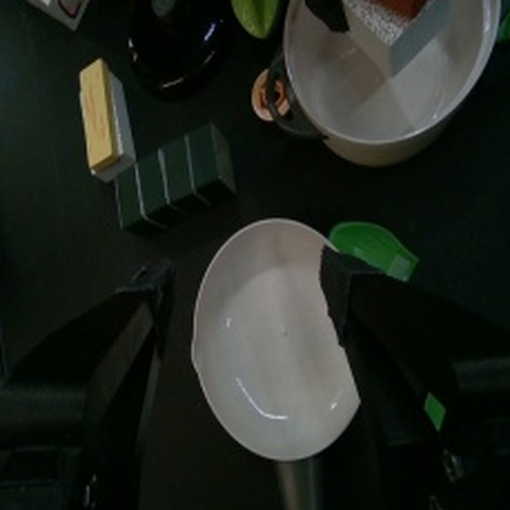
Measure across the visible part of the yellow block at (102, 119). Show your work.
True span ≈ 4.0 cm
Edge pixels: (82, 122), (127, 117)
Span in the image = sqrt((127 - 82)^2 + (122 - 117)^2) = 45 px
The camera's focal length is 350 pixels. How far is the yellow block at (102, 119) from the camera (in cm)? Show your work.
Depth = focal length * true span / span in the image = 350 * 4.0 / 45 = 31.1 cm
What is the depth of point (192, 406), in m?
0.274
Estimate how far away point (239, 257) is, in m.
0.256
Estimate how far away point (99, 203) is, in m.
0.341
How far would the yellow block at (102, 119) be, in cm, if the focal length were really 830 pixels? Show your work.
Depth = focal length * true span / span in the image = 830 * 4.0 / 45 = 73.8 cm
